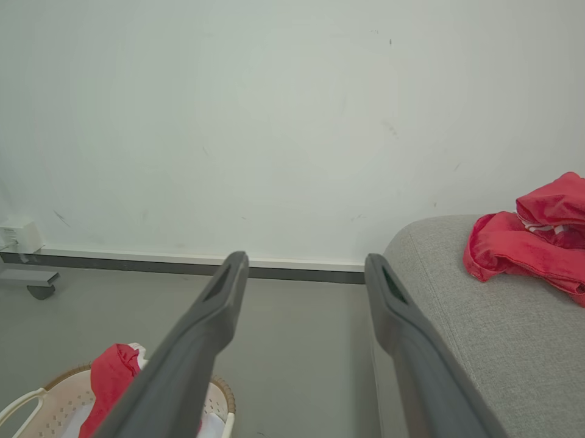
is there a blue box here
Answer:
nope
